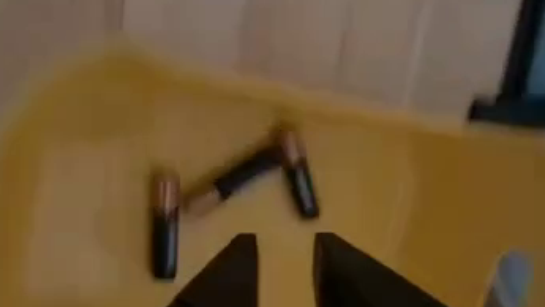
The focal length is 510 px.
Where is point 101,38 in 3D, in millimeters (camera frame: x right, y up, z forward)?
(-59, 40, 174)

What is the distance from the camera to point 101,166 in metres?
0.185

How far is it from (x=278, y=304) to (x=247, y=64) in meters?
0.110

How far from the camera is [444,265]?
231mm

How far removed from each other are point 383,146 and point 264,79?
7.0 cm

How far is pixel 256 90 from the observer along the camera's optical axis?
0.204m

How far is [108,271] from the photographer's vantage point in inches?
7.68

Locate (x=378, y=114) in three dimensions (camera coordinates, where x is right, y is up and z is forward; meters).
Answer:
(0.045, 0.016, 0.225)

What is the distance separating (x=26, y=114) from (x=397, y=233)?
6.89 inches

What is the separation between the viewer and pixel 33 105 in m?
0.169

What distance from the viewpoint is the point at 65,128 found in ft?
0.576

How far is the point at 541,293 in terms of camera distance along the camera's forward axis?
7.73 inches

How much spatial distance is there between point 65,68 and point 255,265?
11.8 cm

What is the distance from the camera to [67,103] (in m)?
0.174

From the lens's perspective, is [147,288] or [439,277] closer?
[147,288]

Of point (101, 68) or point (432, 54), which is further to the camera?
point (432, 54)

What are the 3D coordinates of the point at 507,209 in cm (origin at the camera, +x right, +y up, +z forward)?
(9.2, -2.2, 20.8)

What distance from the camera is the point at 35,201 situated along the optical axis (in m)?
0.176

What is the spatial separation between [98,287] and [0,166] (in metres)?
0.060

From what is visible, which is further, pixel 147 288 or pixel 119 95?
pixel 147 288

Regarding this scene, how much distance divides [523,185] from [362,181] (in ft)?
0.220

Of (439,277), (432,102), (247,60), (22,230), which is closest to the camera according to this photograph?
(22,230)

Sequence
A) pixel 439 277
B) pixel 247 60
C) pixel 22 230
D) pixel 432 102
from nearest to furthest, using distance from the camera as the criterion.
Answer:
1. pixel 22 230
2. pixel 247 60
3. pixel 439 277
4. pixel 432 102
